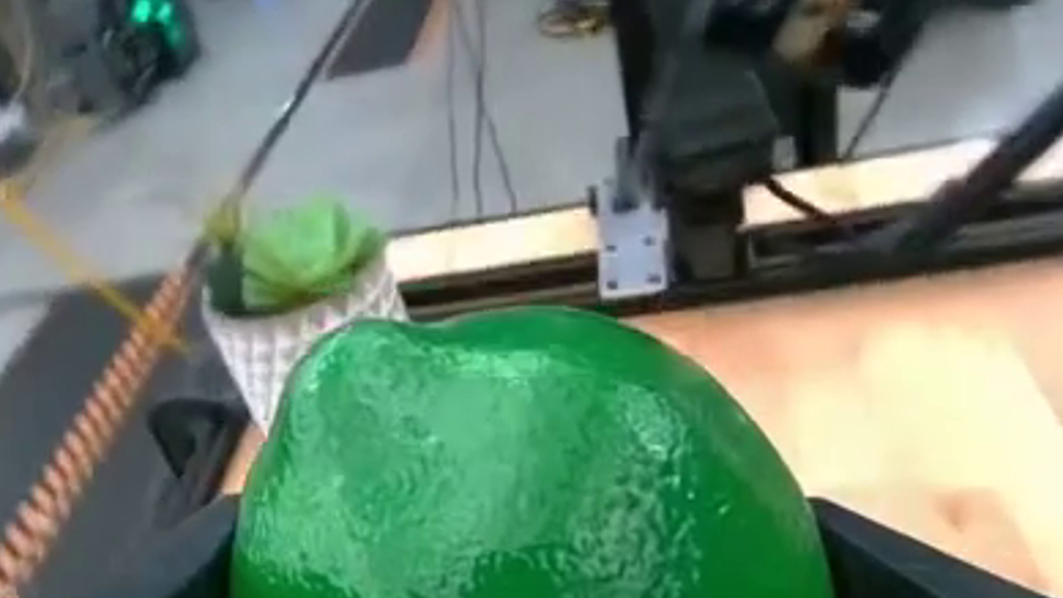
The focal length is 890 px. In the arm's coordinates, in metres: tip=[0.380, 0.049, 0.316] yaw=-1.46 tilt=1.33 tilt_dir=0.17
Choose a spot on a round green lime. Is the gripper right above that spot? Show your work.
Round green lime: at (531, 593)
Going straight down, the gripper lands: below the image
Offset right in the image ≈ 0.004 m
Offset up in the image ≈ -0.031 m (as if seen from straight overhead; perspective puts the point's pixel above the landing spot)
Image right, in the arm's axes = (cos(yaw), sin(yaw)) = (cos(-1.46), sin(-1.46)) = (0.111, -0.994)
Image up, in the arm's axes = (-sin(yaw), cos(yaw)) = (0.994, 0.111)
Move = offset right · image right + offset up · image up = 0.004 · (0.111, -0.994) + (-0.031) · (0.994, 0.111) = (-0.030, -0.007) m
Target = tip + move = (0.380, 0.049) + (-0.030, -0.007) = (0.350, 0.042) m
Distance to move = √((-0.030)² + (-0.007)²) = 0.031 m
Lined up (within 0.02 m)? 0.031 ≥ 0.02, so no
